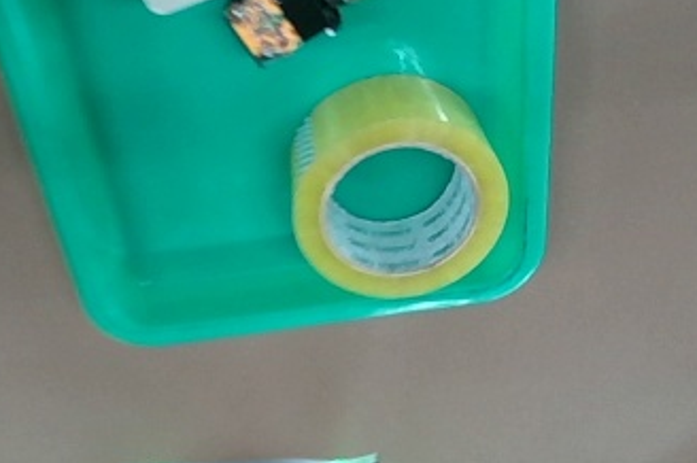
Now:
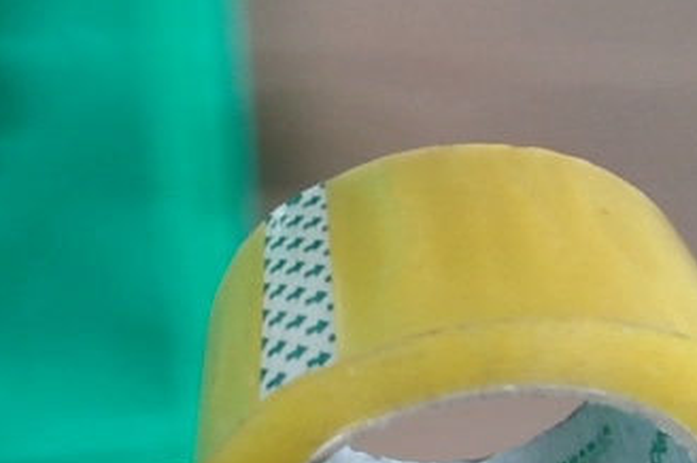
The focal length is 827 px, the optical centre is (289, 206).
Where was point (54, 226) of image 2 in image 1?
[410, 55]
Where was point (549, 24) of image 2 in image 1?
out of view
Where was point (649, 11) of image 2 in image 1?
out of view
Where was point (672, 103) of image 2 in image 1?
out of view
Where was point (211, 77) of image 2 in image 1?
out of view
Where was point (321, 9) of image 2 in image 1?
out of view
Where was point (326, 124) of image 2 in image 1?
out of view
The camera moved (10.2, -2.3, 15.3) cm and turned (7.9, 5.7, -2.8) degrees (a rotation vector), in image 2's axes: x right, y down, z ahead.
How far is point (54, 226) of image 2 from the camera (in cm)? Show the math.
Same point in image 1: (410, 55)
Lens distortion: small
With the camera's turn undone = (410, 55) rotated by (-7.9, -5.7, 2.8) degrees = (330, 176)
Disparity in x = 330 − 54 = 276 px
Pixels from centre = 330 − 289 = 41 px
Depth = (focal length × move right − pixels from centre × move ahead) ÷ disparity = (827 × 10.2 − 41 × 15.3) ÷ 276 = (8435.4 − 627.3) ÷ 276 = 7808.1 ÷ 276 = 28.3 cm
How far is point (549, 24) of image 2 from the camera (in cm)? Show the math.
Same point in image 1: out of view, so can't triangulate
Depth ≈ 27.3 cm
